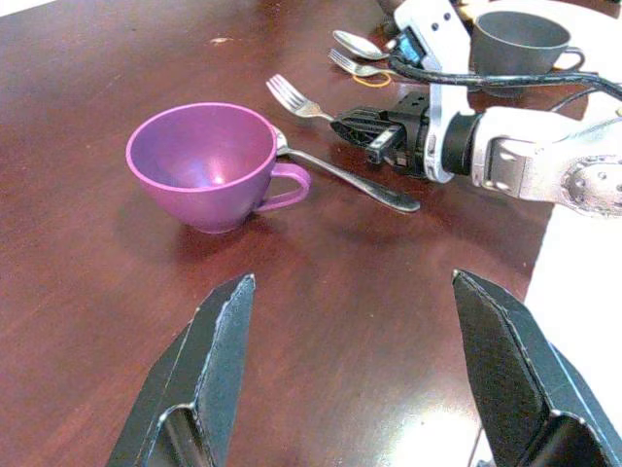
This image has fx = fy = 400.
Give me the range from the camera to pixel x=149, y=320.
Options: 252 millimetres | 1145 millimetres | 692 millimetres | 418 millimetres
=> 252 millimetres
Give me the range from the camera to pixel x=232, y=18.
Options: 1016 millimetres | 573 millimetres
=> 573 millimetres
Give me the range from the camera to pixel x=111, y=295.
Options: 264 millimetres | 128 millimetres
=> 264 millimetres
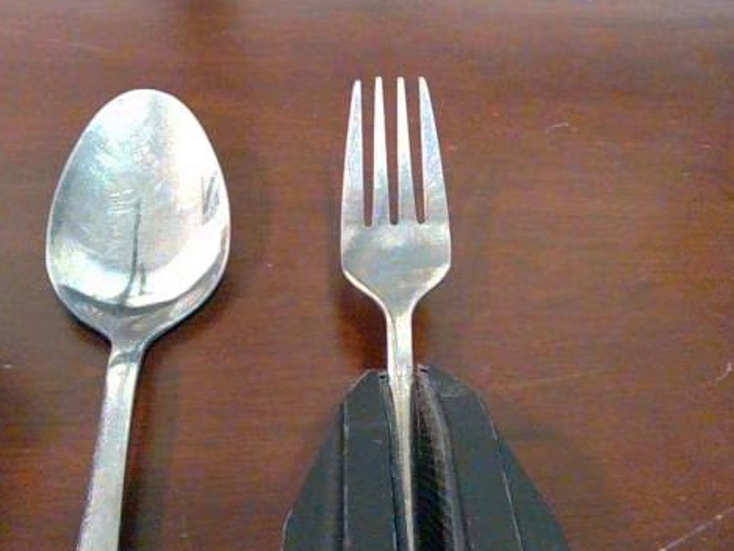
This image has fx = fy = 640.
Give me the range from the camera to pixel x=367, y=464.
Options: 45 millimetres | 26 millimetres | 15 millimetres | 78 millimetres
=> 78 millimetres
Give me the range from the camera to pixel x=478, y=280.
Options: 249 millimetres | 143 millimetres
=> 143 millimetres
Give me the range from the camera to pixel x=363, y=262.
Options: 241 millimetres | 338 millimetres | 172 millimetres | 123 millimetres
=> 123 millimetres
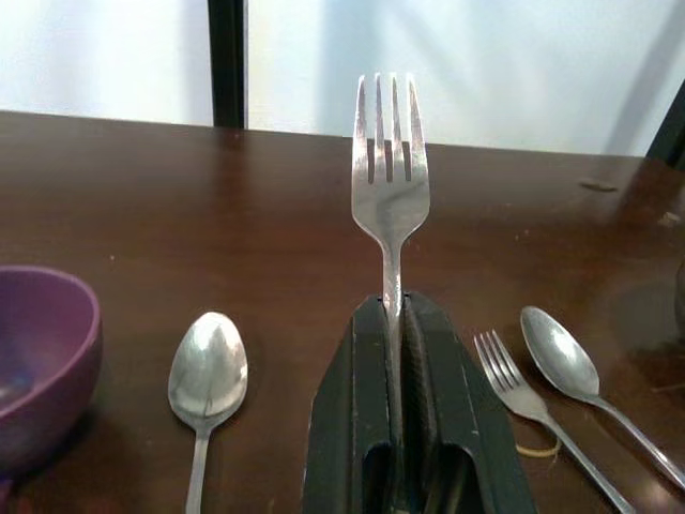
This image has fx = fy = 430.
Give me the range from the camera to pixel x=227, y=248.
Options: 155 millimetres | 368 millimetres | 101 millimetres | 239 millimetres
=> 368 millimetres
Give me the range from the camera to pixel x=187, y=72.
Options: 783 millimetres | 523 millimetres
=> 783 millimetres
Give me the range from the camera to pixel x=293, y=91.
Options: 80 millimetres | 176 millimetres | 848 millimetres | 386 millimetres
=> 848 millimetres
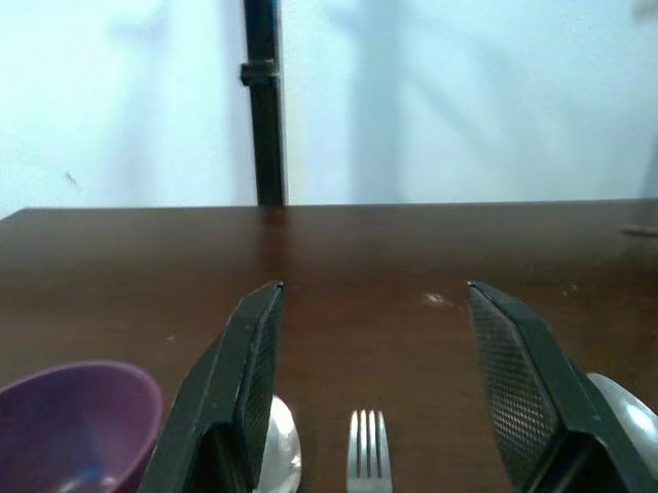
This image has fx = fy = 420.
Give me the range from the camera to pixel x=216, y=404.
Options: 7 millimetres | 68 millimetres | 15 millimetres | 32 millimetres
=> 68 millimetres
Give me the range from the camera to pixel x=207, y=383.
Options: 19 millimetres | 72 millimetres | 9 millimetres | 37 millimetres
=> 72 millimetres
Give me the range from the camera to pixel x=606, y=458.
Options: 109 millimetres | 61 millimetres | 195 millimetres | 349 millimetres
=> 61 millimetres
